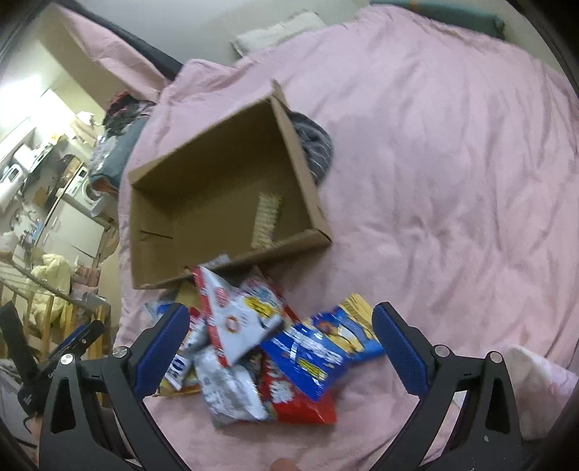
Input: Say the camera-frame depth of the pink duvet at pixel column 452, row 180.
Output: In this image, the depth of the pink duvet at pixel column 452, row 180 is roughly 21.3 cm.
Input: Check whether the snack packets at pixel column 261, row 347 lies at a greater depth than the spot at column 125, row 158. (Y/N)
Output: N
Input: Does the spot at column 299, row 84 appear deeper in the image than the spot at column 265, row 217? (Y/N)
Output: Y
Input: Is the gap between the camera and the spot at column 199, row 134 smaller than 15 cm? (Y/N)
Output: N
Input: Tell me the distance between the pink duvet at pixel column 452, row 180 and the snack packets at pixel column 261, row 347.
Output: The real-world distance between the pink duvet at pixel column 452, row 180 and the snack packets at pixel column 261, row 347 is approximately 29.7 cm.
